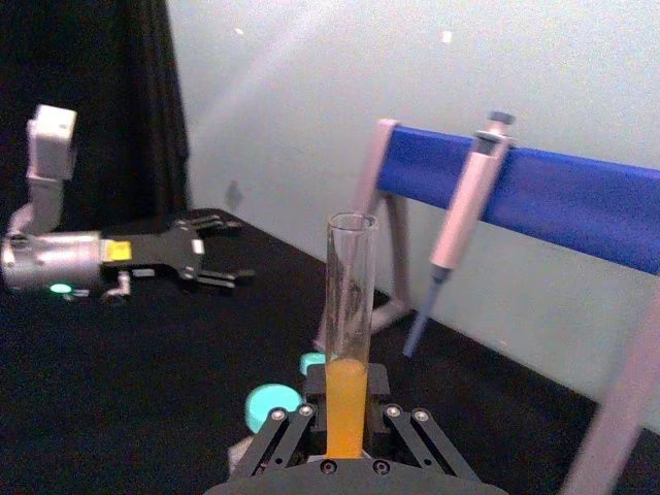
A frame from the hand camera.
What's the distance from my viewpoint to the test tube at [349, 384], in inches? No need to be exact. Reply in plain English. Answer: From where the picture was taken, the test tube at [349, 384] is about 5 inches away.
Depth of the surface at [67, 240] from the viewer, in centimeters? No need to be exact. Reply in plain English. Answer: The camera sees the surface at [67, 240] at a depth of 38 centimeters.
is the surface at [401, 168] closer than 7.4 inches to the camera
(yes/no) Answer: No.
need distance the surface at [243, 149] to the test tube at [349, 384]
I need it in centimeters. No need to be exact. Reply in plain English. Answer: The Euclidean distance from the surface at [243, 149] to the test tube at [349, 384] measures 76 centimeters.
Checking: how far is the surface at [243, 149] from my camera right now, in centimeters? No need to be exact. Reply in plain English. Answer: The estimated depth of the surface at [243, 149] from the camera is 83 centimeters.
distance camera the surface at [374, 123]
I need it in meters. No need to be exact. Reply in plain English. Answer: From the viewpoint of this photo, the surface at [374, 123] is 0.58 meters away.
